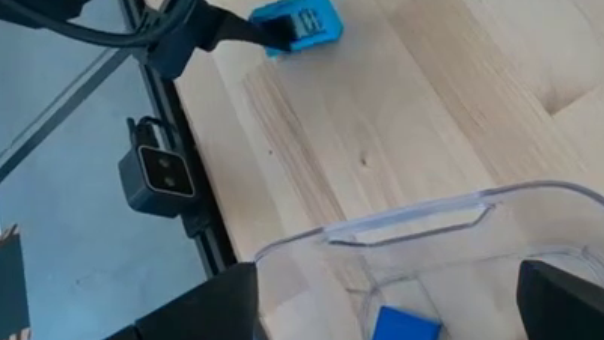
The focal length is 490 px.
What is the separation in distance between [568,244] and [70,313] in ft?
5.995

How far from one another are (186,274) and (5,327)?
6.335ft

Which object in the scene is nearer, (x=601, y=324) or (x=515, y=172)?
(x=601, y=324)

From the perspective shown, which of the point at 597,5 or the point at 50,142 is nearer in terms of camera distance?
the point at 597,5

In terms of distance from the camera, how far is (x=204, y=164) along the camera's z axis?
41.8cm

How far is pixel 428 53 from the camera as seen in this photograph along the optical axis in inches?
12.78

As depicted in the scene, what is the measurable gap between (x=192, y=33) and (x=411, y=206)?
17.4 cm

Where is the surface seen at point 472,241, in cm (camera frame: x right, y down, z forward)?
(10.1, 4.2, 27.8)

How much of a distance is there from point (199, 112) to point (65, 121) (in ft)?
5.970

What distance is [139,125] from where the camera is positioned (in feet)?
1.376

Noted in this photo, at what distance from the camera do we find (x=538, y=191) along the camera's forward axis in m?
0.264

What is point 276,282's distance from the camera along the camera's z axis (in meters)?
0.348

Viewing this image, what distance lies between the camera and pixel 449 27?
12.62 inches

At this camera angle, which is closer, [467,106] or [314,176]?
[467,106]

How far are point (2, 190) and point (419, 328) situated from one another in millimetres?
2349

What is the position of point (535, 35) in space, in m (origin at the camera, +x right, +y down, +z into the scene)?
(0.141, -0.081, 0.287)

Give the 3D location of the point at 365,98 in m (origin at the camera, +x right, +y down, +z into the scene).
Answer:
(0.045, -0.050, 0.344)

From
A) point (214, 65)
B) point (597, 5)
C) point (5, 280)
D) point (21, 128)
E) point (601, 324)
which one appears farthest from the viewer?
point (21, 128)

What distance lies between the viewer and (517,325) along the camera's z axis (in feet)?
0.830

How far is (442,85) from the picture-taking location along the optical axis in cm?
31.3

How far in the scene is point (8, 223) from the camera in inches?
82.97

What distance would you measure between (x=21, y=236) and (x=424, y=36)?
2.100 metres

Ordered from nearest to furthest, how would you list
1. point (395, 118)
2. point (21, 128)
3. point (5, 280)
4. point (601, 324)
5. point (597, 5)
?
point (601, 324) < point (597, 5) < point (395, 118) < point (5, 280) < point (21, 128)
